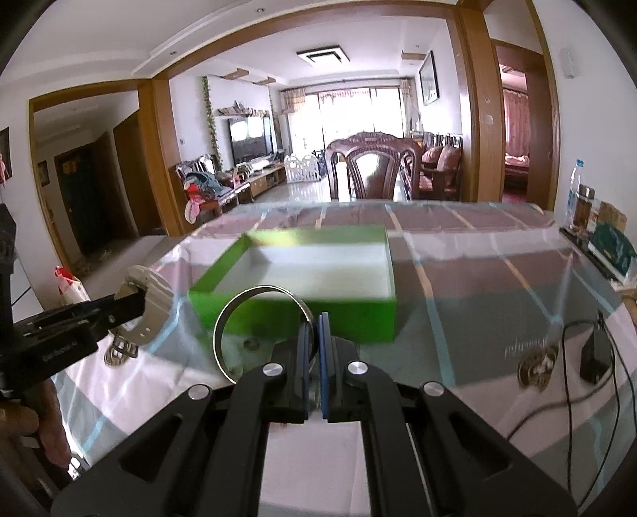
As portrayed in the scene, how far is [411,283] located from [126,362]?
0.487 meters

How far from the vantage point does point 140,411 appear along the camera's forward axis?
0.681ft

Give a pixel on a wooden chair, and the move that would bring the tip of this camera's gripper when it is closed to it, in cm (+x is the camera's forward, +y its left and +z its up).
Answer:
(374,167), offset (90.3, -26.9, 44.9)

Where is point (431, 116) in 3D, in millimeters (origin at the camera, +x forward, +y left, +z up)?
(3433, -2049, 2507)

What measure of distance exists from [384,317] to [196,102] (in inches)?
166.16

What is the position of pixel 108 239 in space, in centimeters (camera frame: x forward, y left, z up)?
(349.1, 400.5, 37.6)

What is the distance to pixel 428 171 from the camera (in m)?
2.346

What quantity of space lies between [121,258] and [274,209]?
3.305 meters

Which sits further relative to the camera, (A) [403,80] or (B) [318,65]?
(A) [403,80]

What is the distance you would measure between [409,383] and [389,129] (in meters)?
6.039

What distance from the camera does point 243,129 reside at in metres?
4.194

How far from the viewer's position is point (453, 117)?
234.1 centimetres

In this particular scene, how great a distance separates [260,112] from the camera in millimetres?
4617

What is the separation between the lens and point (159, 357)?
0.293 m

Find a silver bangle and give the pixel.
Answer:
(239, 306)

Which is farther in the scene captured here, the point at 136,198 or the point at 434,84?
the point at 136,198

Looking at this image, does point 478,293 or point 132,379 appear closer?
point 132,379

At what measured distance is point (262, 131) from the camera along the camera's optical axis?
4813mm

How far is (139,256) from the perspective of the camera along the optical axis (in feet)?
8.835

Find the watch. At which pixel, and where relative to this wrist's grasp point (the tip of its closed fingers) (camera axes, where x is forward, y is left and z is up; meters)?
(149, 306), offset (0.008, 0.113, 0.004)
